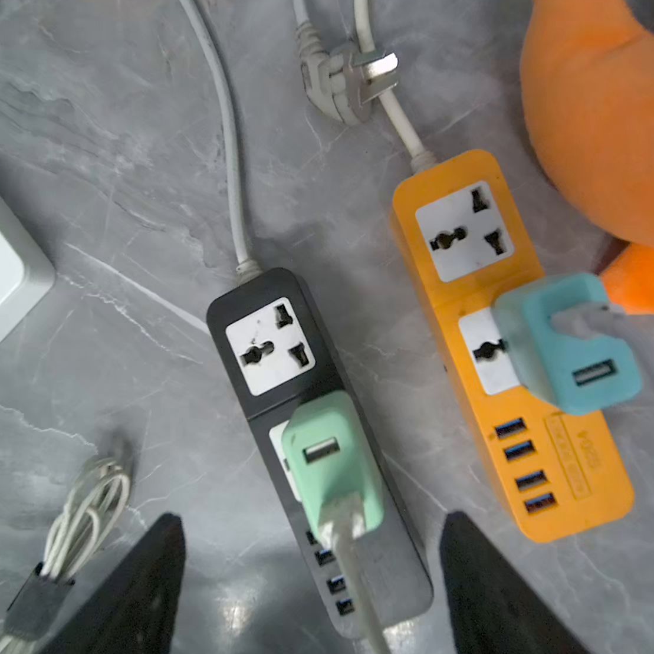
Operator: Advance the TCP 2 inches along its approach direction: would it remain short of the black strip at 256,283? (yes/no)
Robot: yes
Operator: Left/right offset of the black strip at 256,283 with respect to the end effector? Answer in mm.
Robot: It's 23 millimeters to the left.
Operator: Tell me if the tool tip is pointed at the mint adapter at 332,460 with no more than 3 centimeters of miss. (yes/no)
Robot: yes
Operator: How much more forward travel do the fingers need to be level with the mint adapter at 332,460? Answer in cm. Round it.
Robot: About 4 centimeters, forward only.
